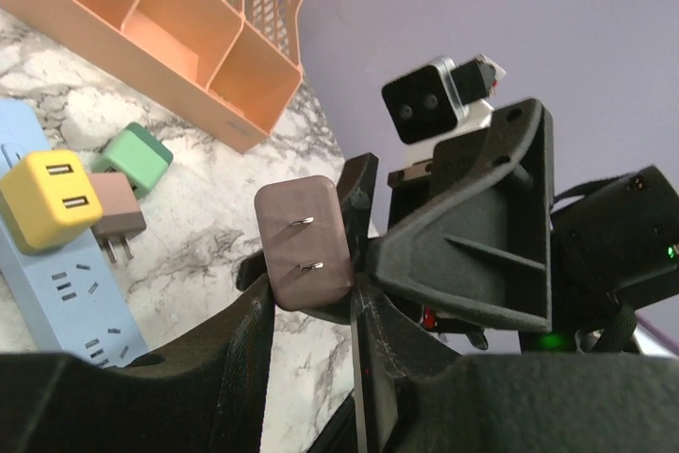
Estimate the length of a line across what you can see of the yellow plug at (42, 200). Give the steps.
True size ~ 4.9 cm
Opposite edges: (3, 220), (88, 178)
Size in the image = sqrt((88 - 3)**2 + (220 - 178)**2) = 95 px
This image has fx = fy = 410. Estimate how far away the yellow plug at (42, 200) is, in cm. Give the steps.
Distance = focal length * true size / size in the image = 410 * 4.9 / 95 = 21.1 cm
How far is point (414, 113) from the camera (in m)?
0.249
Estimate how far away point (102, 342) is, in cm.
23.3
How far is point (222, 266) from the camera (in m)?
0.367
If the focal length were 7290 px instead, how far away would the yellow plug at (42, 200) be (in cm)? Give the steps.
Distance = focal length * true size / size in the image = 7290 * 4.9 / 95 = 376.0 cm
